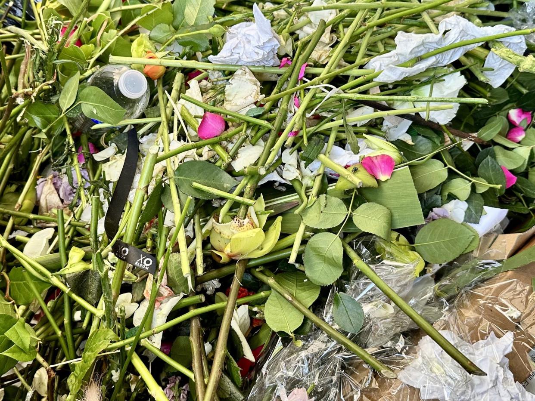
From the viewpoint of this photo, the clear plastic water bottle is sixty-three centimetres away.
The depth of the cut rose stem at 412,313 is fifty-four centimetres.
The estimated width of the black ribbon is two centimetres.
